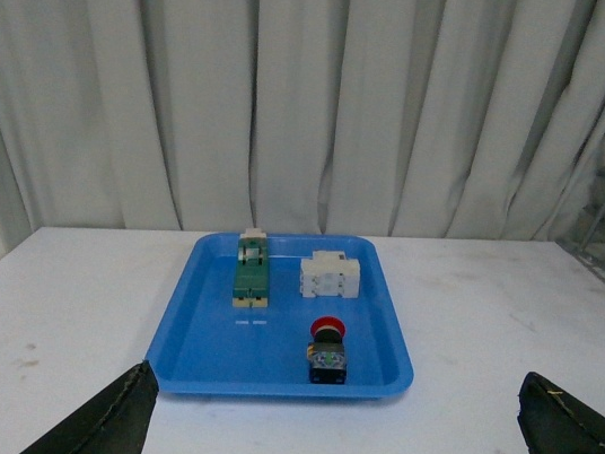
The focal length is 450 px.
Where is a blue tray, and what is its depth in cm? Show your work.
Pixel: (211, 348)
Edge pixels: (165, 312), (395, 318)
Apparent span = √((395 − 165)² + (318 − 312)²) = 230 px
Actual span ≈ 26.0 cm
Distance from the camera = focal length × actual span ÷ apparent span = 450 × 26.0 ÷ 230 = 50.9 cm
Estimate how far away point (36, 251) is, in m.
0.692
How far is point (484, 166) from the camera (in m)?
0.670
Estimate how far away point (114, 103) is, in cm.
63.0
